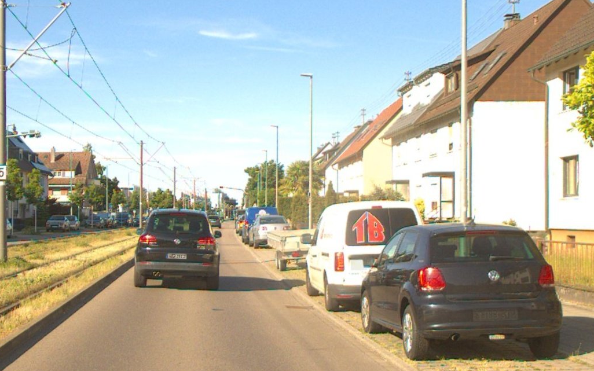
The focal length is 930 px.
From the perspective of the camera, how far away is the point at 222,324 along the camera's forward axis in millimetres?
13851

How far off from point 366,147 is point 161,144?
660 inches

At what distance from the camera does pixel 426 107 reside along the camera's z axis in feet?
168

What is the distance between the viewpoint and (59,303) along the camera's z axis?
592 inches

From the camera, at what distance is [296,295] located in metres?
19.5

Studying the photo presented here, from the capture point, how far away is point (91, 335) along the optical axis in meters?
12.0

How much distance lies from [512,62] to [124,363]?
1378 inches

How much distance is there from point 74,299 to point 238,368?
21.4 ft

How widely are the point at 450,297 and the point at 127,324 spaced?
204 inches

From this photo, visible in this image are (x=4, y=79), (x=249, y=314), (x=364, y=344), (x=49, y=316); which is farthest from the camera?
(x=4, y=79)

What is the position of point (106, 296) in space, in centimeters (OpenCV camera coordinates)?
(-364, 203, 1760)

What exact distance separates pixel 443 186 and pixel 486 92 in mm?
5078

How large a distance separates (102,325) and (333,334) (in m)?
3.26

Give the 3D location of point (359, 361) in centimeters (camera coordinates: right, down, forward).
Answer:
(70, 189, 1062)

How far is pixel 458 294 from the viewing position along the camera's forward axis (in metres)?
10.2

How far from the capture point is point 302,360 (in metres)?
10.5

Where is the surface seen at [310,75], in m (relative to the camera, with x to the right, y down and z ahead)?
(0.69, -5.66, 50.97)

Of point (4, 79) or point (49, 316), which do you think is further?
point (4, 79)

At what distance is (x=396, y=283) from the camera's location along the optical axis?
1039 centimetres

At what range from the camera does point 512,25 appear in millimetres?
50256

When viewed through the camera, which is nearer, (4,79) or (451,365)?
(451,365)

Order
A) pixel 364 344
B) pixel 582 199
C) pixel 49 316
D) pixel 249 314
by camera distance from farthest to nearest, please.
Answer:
pixel 582 199, pixel 249 314, pixel 49 316, pixel 364 344

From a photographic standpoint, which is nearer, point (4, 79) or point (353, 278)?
point (353, 278)
